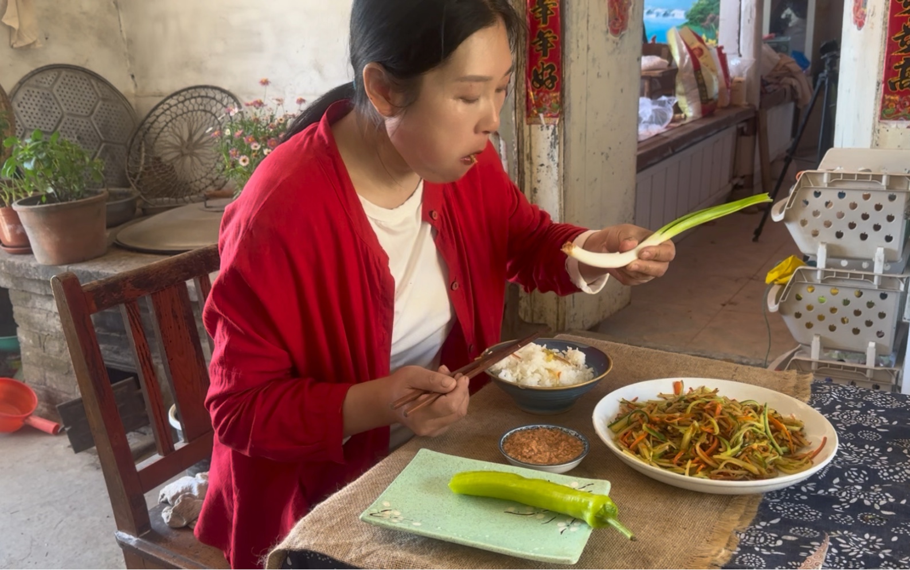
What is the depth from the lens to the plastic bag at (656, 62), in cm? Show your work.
Edge pixels: (640, 63), (669, 63)
Real size across the view ≈ 21.5 cm
Size in pixels = 669 − 640 = 29 px
Focal length ≈ 730 px
Depth = focal length × real size / size in pixels = 730 × 21.5 / 29 = 541.2 cm
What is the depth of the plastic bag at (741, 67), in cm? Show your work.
Edge pixels: (727, 61), (753, 61)
Real size across the view ≈ 21.1 cm
Size in pixels = 753 − 727 = 26 px
Depth = focal length × real size / size in pixels = 730 × 21.1 / 26 = 592.4 cm
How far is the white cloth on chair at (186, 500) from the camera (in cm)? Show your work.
Edge pixels: (183, 476), (183, 527)
Real size across the view ≈ 10.7 cm
Size in pixels = 527 − 476 = 51 px
Depth = focal length × real size / size in pixels = 730 × 10.7 / 51 = 153.2 cm
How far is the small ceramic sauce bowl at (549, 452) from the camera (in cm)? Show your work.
Edge pixels: (500, 438), (587, 454)
Real size across the view ≈ 13.1 cm
Size in pixels = √((587 − 500)² + (454 − 438)²) = 88 px
Depth = focal length × real size / size in pixels = 730 × 13.1 / 88 = 108.7 cm
